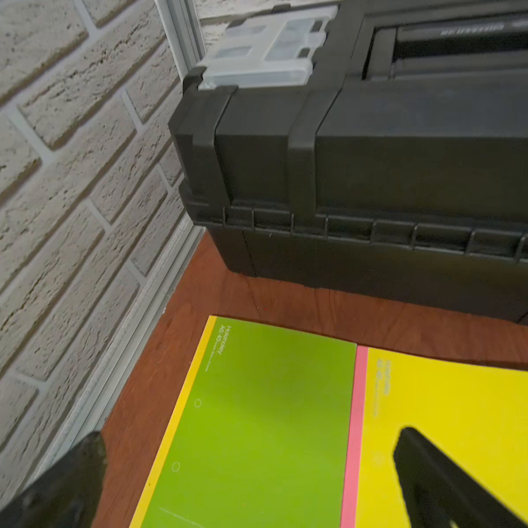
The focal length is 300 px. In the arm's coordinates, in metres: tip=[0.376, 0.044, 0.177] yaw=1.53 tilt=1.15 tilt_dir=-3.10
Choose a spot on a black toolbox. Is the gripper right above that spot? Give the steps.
Black toolbox: at (465, 171)
Going straight down, the gripper lands at: (295, 483)
Error right in the picture: about 0.118 m
Error up in the picture: about 0.125 m
Picture right, in the arm's axes = (cos(yaw), sin(yaw)) = (cos(1.53), sin(1.53)) = (0.041, 0.999)
Picture up, in the arm's axes = (-sin(yaw), cos(yaw)) = (-0.999, 0.041)
Move = error right * picture right + error up * picture up = 0.118 * (0.041, 0.999) + 0.125 * (-0.999, 0.041) = (-0.120, 0.123) m
Goal = tip + move = (0.376, 0.044) + (-0.120, 0.123) = (0.256, 0.167) m
Distance to move = sqrt((-0.120)^2 + 0.123^2) = 0.172 m
Lined up (within 0.02 m)? 0.172 >= 0.02, so no
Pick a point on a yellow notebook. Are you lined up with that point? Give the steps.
Yellow notebook: at (503, 420)
Going straight down, the gripper lands at: (295, 483)
Error right in the picture: about 0.156 m
Error up in the picture: about 0.033 m
Picture right, in the arm's axes = (cos(yaw), sin(yaw)) = (cos(1.53), sin(1.53)) = (0.041, 0.999)
Picture up, in the arm's axes = (-sin(yaw), cos(yaw)) = (-0.999, 0.041)
Move = error right * picture right + error up * picture up = 0.156 * (0.041, 0.999) + 0.033 * (-0.999, 0.041) = (-0.027, 0.157) m
Goal = tip + move = (0.376, 0.044) + (-0.027, 0.157) = (0.349, 0.201) m
Distance to move = sqrt((-0.027)^2 + 0.157^2) = 0.159 m
Lined up (within 0.02 m)? 0.159 >= 0.02, so no
